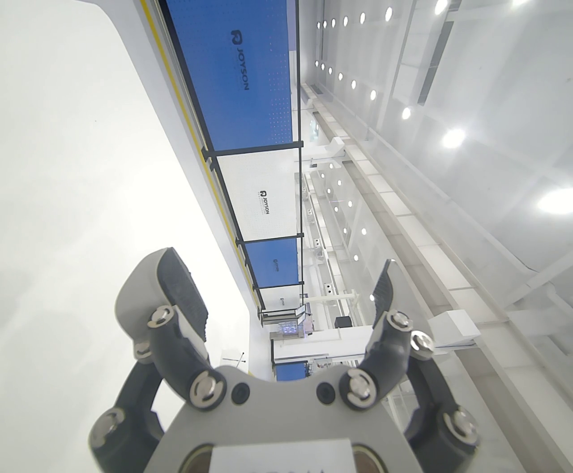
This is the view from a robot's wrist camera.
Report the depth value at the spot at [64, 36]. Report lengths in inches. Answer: 7.5 in.
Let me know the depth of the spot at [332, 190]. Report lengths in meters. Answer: 5.649 m.
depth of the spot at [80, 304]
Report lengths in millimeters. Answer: 193 mm.
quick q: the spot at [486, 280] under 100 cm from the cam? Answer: No.
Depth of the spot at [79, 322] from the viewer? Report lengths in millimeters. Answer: 191 mm.
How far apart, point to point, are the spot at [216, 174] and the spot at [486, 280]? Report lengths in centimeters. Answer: 347.0 cm.
